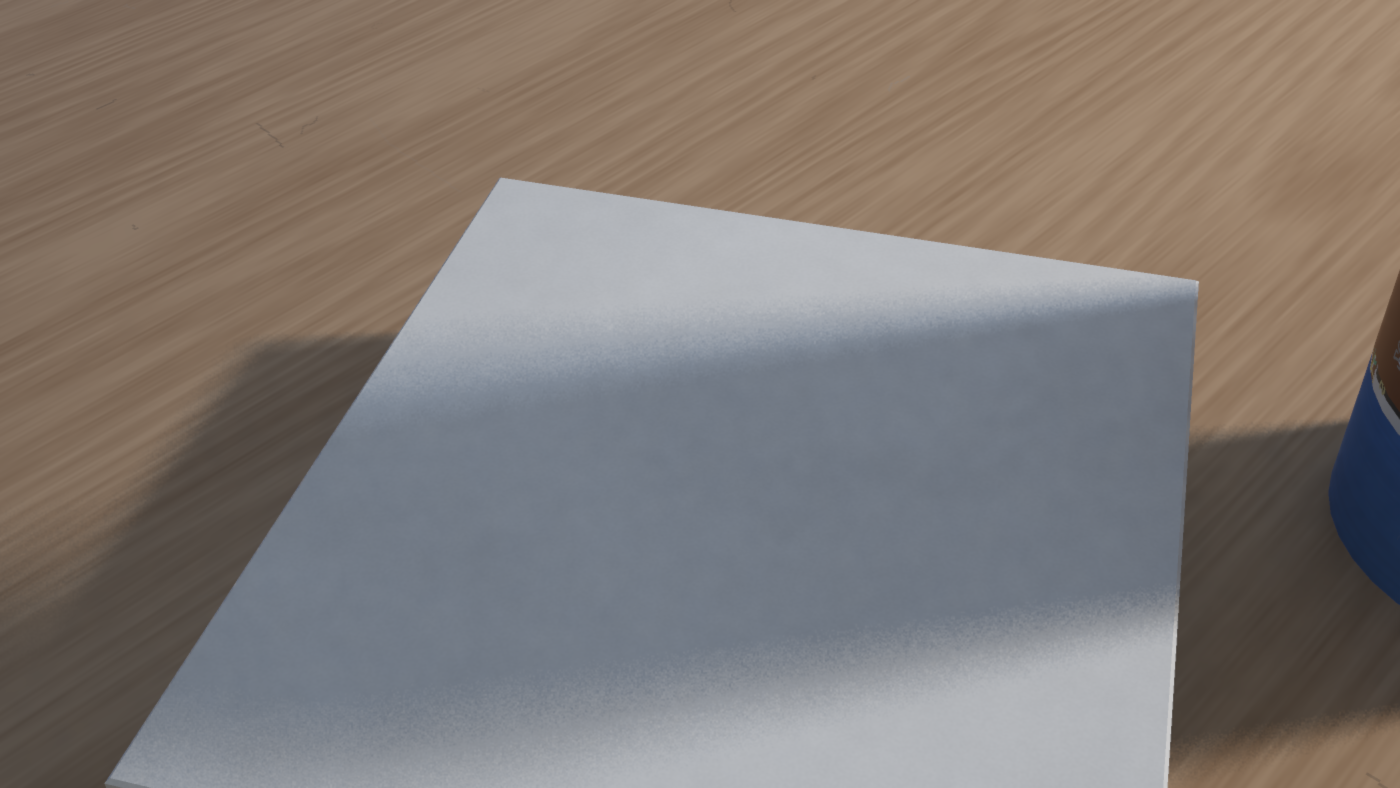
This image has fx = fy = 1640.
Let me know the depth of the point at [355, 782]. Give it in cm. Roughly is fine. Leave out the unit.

28

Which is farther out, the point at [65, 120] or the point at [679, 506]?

point at [65, 120]

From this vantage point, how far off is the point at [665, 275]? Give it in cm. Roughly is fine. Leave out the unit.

39

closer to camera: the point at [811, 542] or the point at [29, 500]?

point at [811, 542]

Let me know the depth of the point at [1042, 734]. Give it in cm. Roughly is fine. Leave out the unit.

29

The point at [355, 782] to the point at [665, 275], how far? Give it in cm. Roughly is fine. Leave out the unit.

15

